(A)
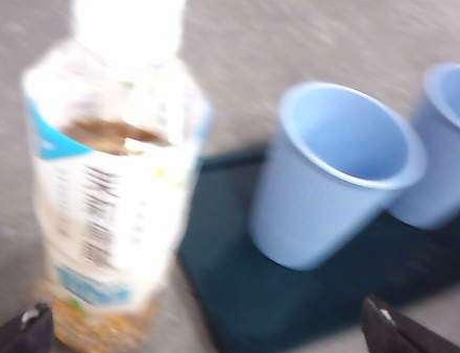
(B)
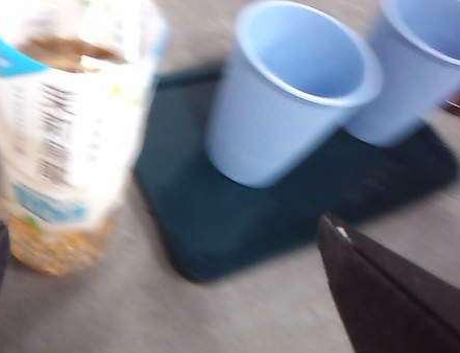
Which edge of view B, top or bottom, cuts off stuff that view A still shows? top
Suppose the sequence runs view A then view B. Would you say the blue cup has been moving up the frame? yes
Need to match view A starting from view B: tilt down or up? up
